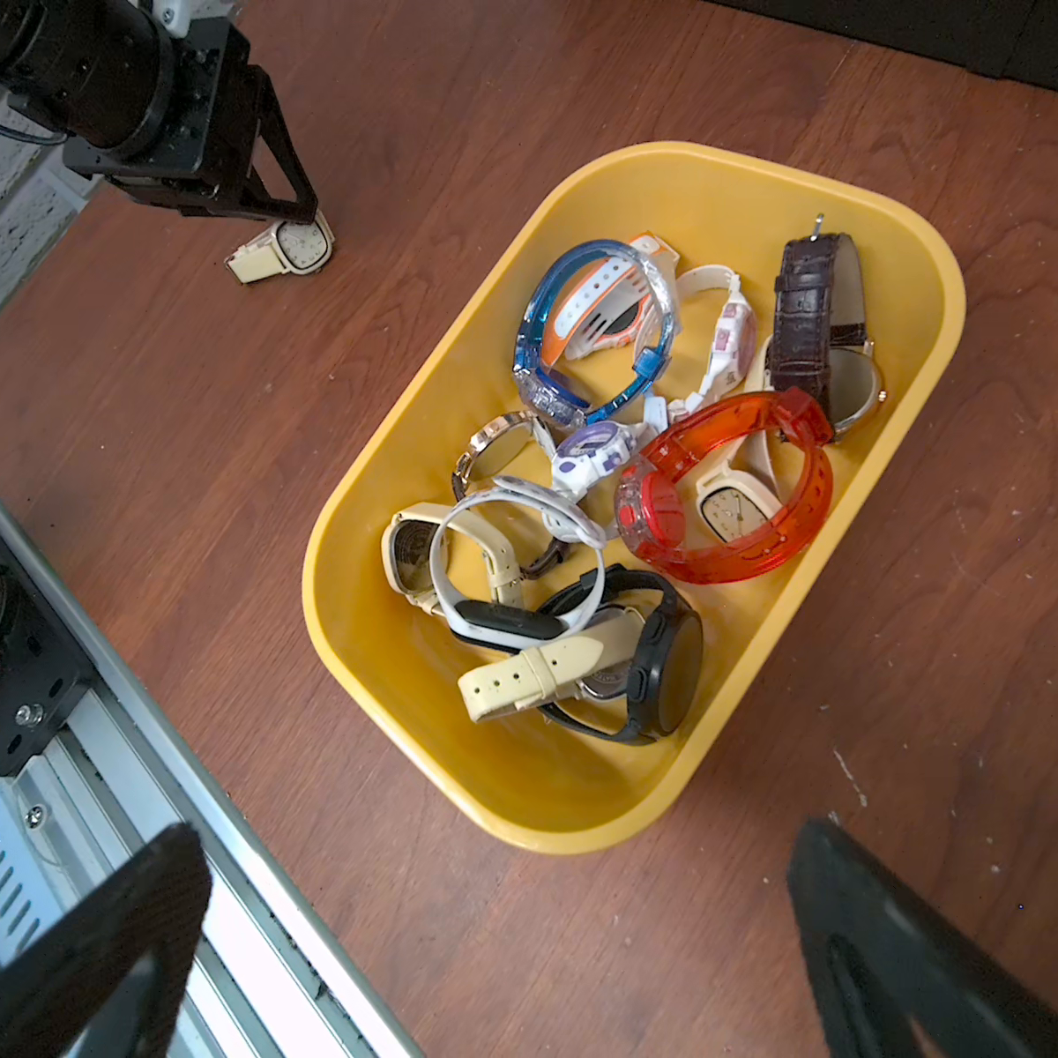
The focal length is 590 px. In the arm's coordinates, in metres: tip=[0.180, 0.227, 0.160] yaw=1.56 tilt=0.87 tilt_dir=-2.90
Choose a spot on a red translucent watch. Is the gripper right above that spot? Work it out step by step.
Red translucent watch: at (650, 504)
Spot straight below the gripper: (595, 821)
Offset right in the image ≈ 0.022 m
Offset up in the image ≈ 0.101 m
Image right, in the arm's axes = (cos(yaw), sin(yaw)) = (cos(1.56), sin(1.56)) = (0.011, 1.000)
Image up, in the arm's axes = (-sin(yaw), cos(yaw)) = (-1.000, 0.011)
Move = offset right × image right + offset up × image up = 0.022 × (0.011, 1.000) + 0.101 × (-1.000, 0.011) = (-0.101, 0.023) m
Target = tip + move = (0.180, 0.227) + (-0.101, 0.023) = (0.079, 0.250) m
Length of the move = √((-0.101)² + 0.023²) = 0.104 m
Lined up (within 0.02 m)? 0.104 ≥ 0.02, so no
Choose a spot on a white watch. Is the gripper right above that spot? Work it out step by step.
White watch: at (292, 248)
Spot straight below the gripper: (595, 821)
Offset right in the image ≈ -0.188 m
Offset up in the image ≈ 0.301 m
Image right, in the arm's axes = (cos(yaw), sin(yaw)) = (cos(1.56), sin(1.56)) = (0.011, 1.000)
Image up, in the arm's axes = (-sin(yaw), cos(yaw)) = (-1.000, 0.011)
Move = offset right × image right + offset up × image up = -0.188 × (0.011, 1.000) + 0.301 × (-1.000, 0.011) = (-0.303, -0.185) m
Target = tip + move = (0.180, 0.227) + (-0.303, -0.185) = (-0.123, 0.042) m
Length of the move = √((-0.303)² + (-0.185)²) = 0.355 m
Lined up (within 0.02 m)? 0.355 ≥ 0.02, so no
